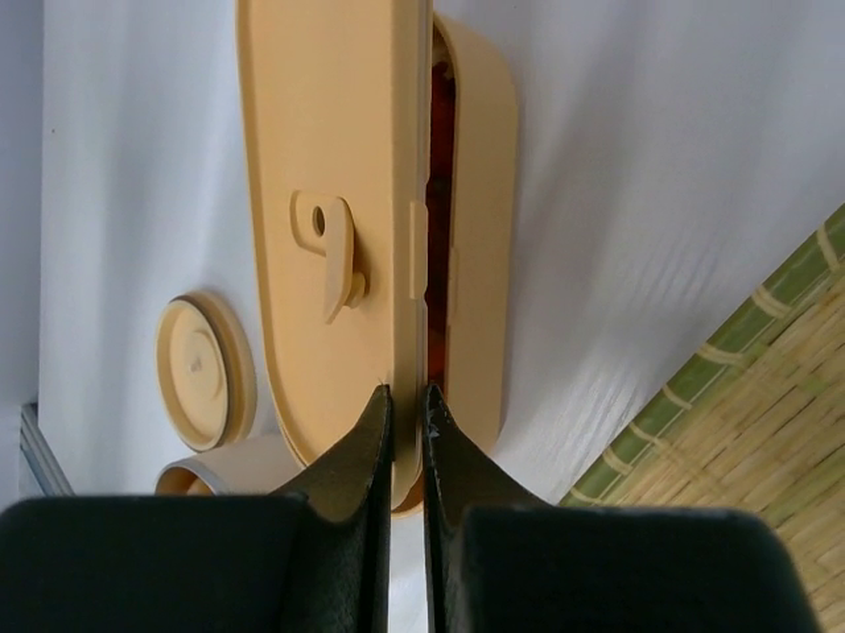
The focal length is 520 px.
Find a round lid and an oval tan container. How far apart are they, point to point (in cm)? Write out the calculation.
Round lid: at (203, 359), depth ~ 34.3 cm
Oval tan container: at (336, 98), depth ~ 14.7 cm
Gap in the image plane ~ 15.0 cm
Depth gap = 34.3 - 14.7 = 19.6 cm
Total distance = sqrt(gap in the image plane**2 + depth gap**2) = sqrt(15.0**2 + 19.6**2) = 24.7 cm
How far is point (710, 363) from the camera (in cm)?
14.8
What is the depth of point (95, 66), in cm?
43.1
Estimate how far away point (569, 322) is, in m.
0.19
